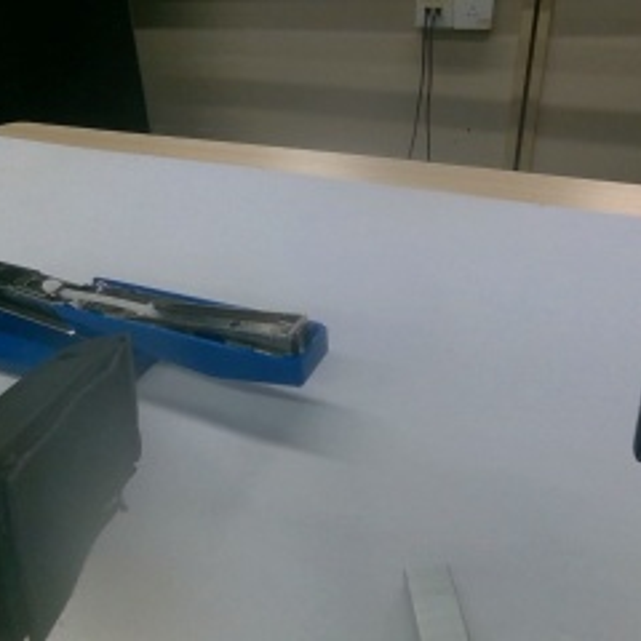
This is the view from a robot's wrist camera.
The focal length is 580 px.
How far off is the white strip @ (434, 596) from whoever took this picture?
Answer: That's 15.3 centimetres.
